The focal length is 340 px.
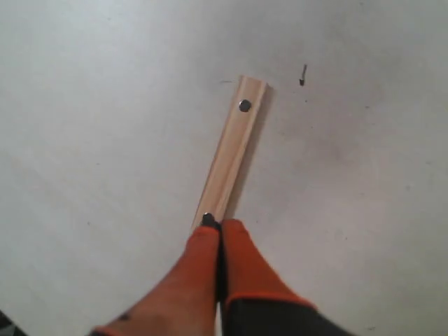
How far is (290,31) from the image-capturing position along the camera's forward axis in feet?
0.70

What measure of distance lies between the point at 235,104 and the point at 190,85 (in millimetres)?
33

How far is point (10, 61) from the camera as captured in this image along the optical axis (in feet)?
0.82

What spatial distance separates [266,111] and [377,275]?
0.12 m

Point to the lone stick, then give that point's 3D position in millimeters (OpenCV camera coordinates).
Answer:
[231,150], at (5, -2, 216)

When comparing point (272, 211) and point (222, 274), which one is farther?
point (272, 211)

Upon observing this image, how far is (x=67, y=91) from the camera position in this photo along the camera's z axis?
242mm

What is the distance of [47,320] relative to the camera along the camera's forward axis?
249 mm

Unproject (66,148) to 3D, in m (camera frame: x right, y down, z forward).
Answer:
(-0.110, -0.003, 0.243)

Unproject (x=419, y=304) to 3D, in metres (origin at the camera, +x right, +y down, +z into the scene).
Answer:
(0.115, 0.089, 0.204)

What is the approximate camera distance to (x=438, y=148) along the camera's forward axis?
0.20 m

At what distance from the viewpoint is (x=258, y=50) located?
0.710ft

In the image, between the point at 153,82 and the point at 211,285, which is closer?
the point at 211,285

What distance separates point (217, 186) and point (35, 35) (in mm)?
168

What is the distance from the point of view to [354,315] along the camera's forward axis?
211mm

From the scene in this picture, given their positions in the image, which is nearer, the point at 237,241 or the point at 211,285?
the point at 211,285

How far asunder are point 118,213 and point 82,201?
0.03 metres

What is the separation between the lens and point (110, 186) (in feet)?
0.78
